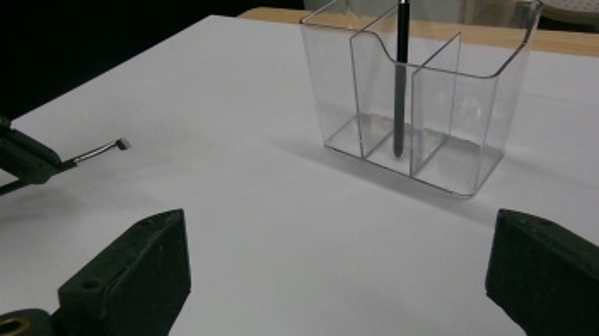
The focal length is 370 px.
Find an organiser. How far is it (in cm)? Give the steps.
Position in the image: (458, 157)
Edges: (316, 98), (516, 98)
Apparent size = 516 − 316 = 200 px
True size ≈ 12.8 cm
Depth = focal length × true size ÷ apparent size = 370 × 12.8 ÷ 200 = 23.7 cm
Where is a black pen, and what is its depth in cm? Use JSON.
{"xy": [401, 29], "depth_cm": 23.7}
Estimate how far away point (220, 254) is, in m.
0.245
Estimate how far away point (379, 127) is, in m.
0.247
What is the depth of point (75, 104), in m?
0.464
